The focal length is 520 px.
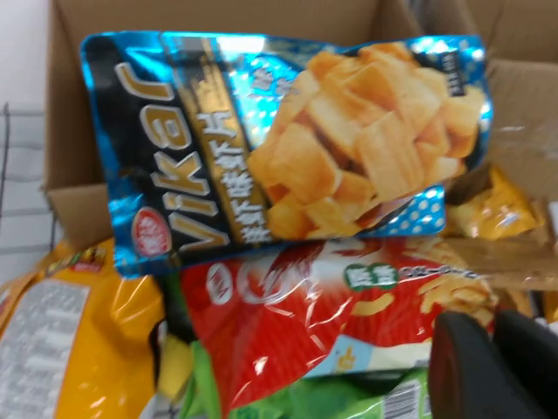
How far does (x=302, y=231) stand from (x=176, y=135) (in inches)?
3.75

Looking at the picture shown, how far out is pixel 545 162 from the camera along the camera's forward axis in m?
0.510

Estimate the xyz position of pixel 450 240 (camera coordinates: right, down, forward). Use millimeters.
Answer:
(149, 21, 452)

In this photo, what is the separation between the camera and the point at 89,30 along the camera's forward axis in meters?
0.479

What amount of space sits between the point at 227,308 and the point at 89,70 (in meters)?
0.155

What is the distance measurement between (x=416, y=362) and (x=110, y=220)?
226 millimetres

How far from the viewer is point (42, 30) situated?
1.611 feet

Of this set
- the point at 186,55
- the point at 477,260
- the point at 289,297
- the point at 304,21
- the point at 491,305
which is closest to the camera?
the point at 186,55

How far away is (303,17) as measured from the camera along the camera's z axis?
516mm

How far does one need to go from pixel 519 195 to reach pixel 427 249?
193 millimetres

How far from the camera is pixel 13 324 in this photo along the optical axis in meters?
0.329

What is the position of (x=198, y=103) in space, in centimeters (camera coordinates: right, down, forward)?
(-4.1, -6.0, 28.2)

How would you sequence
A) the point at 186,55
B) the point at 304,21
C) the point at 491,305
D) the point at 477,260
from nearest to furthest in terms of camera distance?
the point at 186,55 → the point at 491,305 → the point at 477,260 → the point at 304,21

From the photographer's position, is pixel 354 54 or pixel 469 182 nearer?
pixel 354 54

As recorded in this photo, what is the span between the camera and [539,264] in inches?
17.89

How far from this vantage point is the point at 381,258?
32.7cm

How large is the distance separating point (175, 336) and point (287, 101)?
0.227 m

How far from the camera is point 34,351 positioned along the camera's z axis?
32.5 cm

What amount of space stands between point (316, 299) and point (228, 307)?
5.5cm

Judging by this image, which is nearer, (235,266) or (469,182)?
(235,266)

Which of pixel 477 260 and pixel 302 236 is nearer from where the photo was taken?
pixel 302 236

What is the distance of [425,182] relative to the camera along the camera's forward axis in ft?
0.986

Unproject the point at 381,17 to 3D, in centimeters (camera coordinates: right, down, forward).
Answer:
(10.2, -19.2, 51.4)
